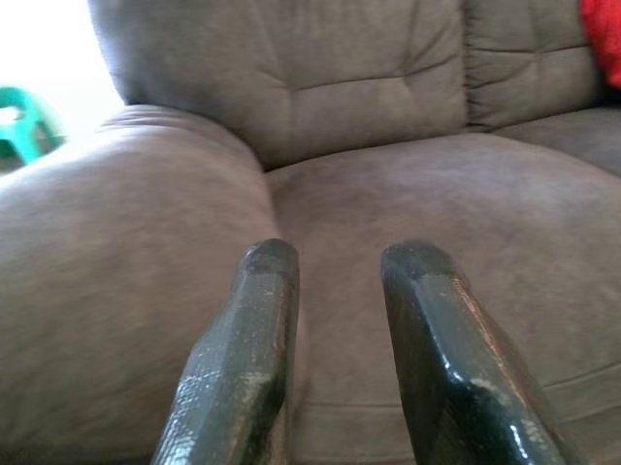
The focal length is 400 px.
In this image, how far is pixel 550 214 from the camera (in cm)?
42.8

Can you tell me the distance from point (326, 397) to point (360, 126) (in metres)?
0.524

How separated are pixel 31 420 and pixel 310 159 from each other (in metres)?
0.581

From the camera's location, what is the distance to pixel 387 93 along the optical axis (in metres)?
0.726

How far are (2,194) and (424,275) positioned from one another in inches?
13.05

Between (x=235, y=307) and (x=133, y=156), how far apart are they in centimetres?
35.4

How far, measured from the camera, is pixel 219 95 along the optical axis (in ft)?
2.129

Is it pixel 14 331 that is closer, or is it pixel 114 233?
pixel 14 331

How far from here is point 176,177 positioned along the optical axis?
35.4 cm

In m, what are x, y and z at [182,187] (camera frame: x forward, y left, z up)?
(0.339, 0.112, 0.036)

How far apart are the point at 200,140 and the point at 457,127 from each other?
1.752ft

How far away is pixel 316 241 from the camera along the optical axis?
44.0 cm

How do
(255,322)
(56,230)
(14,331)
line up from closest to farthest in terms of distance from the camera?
(255,322)
(14,331)
(56,230)

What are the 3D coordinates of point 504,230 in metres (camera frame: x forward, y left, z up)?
(0.411, -0.202, -0.001)

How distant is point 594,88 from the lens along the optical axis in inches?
32.38

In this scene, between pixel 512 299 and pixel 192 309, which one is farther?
pixel 512 299

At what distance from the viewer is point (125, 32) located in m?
0.629

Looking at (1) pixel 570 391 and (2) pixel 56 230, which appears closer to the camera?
(2) pixel 56 230

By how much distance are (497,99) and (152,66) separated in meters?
0.672

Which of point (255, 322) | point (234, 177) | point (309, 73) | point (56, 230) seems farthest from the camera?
point (309, 73)

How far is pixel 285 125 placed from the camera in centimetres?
68.2

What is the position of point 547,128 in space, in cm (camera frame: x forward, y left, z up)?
(76.1, -46.1, 19.7)

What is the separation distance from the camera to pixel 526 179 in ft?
1.632
